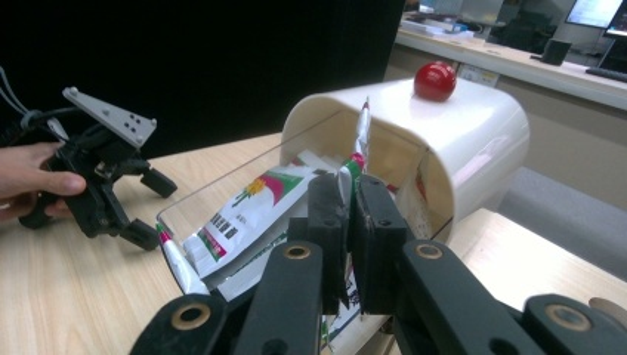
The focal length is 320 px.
The depth at the box at (444, 126) is 17.2 cm.
In camera coordinates, pixel (543, 138) has a depth of 133.2 cm.
As the crow flies, pixel (531, 111) to the box at (444, 126) is 146.1 cm.
Straight-line distance, pixel (56, 268) to pixel (543, 138): 160.4 cm.
